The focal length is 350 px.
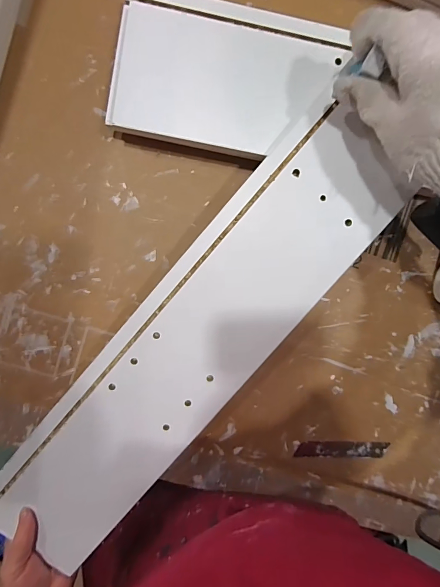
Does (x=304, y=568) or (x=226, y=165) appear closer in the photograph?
(x=304, y=568)

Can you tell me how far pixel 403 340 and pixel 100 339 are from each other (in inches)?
12.23

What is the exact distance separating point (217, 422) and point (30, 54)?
1.291ft

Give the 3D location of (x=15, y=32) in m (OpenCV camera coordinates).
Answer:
(-0.187, -0.239, 0.324)

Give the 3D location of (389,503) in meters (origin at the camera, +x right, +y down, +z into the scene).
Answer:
(0.183, 0.226, 0.374)

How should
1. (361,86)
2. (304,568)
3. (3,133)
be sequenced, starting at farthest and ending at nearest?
1. (3,133)
2. (361,86)
3. (304,568)

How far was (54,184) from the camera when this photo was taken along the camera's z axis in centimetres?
33.7

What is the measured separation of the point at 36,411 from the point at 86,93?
0.31 metres

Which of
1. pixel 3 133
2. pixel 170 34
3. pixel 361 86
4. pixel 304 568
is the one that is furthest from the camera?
pixel 3 133

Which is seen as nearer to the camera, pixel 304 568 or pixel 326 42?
pixel 304 568

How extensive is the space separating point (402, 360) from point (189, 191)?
28.0cm

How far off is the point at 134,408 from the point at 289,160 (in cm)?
26.4

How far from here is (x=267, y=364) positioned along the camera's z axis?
356mm

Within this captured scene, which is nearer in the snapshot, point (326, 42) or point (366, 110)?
point (366, 110)

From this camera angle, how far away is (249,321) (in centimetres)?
32.1

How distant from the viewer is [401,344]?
14.24 inches

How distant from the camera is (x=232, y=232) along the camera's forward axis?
0.31 m

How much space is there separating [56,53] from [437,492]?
0.59 m

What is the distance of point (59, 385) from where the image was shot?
348mm

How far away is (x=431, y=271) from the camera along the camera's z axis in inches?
14.01

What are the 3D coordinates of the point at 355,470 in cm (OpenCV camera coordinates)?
(14.5, 18.7, 36.8)

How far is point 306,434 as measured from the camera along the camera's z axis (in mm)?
363

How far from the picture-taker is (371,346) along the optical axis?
1.185 ft
